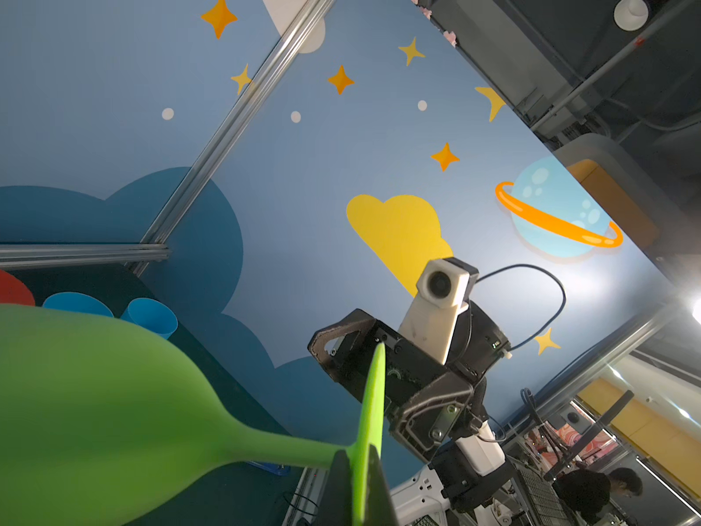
The distance from the camera to the surface at [383, 223] comes out to 75.9 cm.
Depth-wise, the surface at [538, 253] exceeds the surface at [179, 43] by 17.3 cm.
From the surface at [538, 253] to the surface at [494, 273] it is 11.0 cm.
The straight-line distance between the surface at [542, 231] and the surface at [383, 223] is 38.0 cm.
From where the picture was taken, the surface at [189, 34] is about 54.9 cm away.
The vector from the surface at [309, 127] to the surface at [189, 34] has a length of 28.1 cm.
The surface at [309, 127] sits 76.1 cm from the camera.
